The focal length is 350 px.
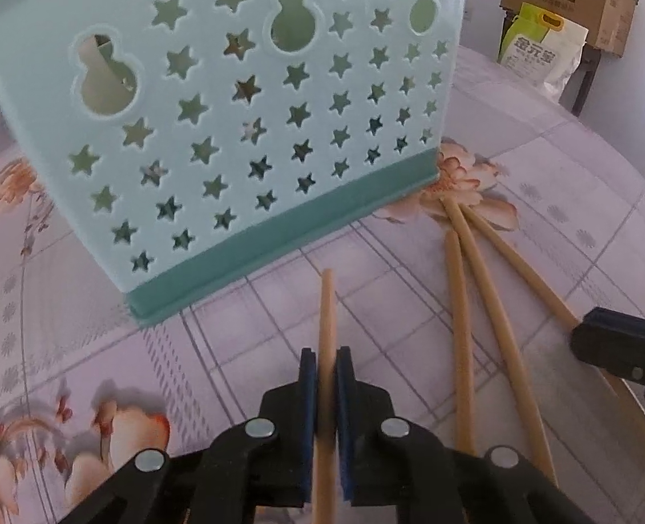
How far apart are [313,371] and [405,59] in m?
0.126

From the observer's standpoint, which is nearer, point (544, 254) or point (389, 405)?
point (389, 405)

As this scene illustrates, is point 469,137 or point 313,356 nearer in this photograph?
point 313,356

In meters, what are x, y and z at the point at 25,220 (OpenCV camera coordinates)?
(-0.227, -0.035, 0.198)

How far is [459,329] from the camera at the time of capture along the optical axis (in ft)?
0.441

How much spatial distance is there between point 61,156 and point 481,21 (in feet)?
6.535

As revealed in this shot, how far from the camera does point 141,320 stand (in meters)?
0.138

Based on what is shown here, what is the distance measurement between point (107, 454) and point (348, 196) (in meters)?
0.155

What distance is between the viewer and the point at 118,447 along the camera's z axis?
0.106 metres

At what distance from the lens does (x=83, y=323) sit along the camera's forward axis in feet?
0.465

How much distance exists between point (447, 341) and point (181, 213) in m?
0.114

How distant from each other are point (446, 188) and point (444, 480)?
0.547ft

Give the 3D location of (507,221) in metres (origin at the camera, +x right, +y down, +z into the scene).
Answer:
(0.103, -0.024, 0.177)

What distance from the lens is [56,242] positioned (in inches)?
7.05

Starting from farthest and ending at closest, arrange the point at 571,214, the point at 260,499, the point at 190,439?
1. the point at 571,214
2. the point at 190,439
3. the point at 260,499

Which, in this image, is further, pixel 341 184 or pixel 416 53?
pixel 341 184

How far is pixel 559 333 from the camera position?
0.132 m

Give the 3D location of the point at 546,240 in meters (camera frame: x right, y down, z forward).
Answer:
(0.125, -0.013, 0.168)

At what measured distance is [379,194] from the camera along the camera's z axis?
176 millimetres

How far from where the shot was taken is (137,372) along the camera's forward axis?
0.127 metres

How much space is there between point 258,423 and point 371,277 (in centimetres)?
9.0

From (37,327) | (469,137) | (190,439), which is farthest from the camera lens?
(469,137)

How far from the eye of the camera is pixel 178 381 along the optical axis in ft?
0.410
